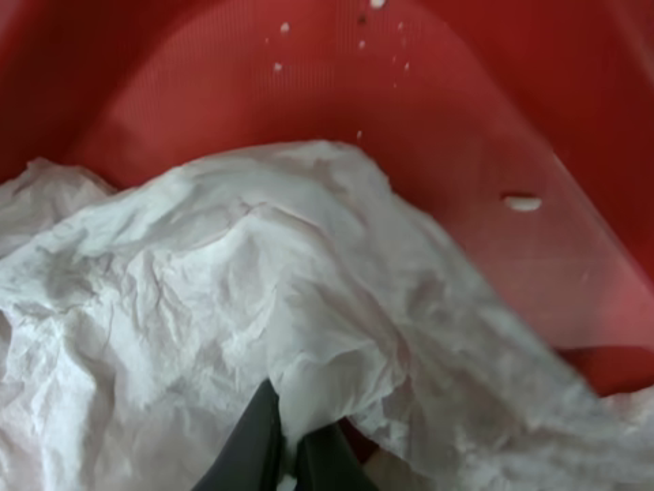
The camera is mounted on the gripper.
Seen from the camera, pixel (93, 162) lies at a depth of 7 centimetres.
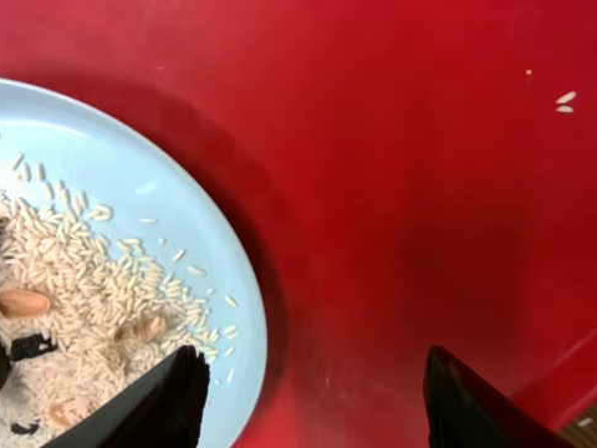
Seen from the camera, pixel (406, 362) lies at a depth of 18 centimetres.
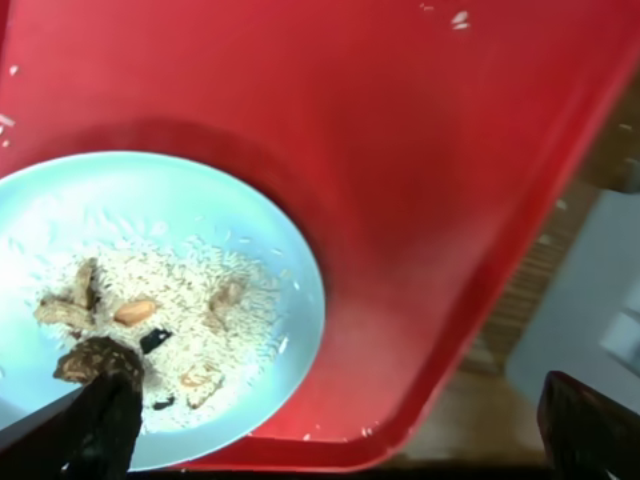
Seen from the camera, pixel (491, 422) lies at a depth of 36 centimetres.
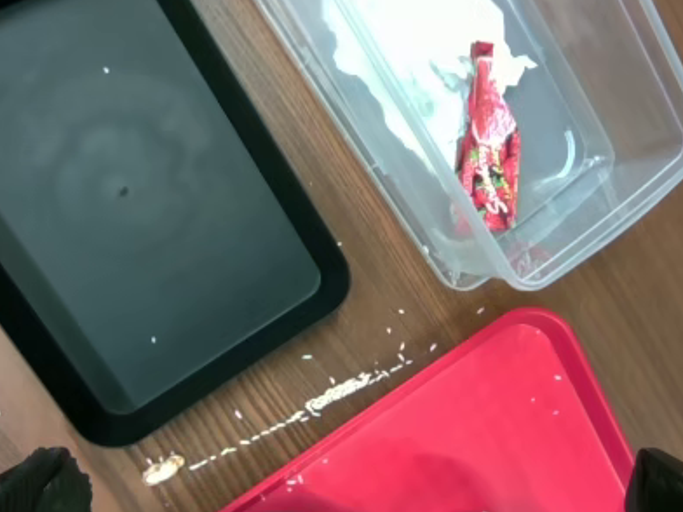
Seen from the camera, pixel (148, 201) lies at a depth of 37 centimetres.
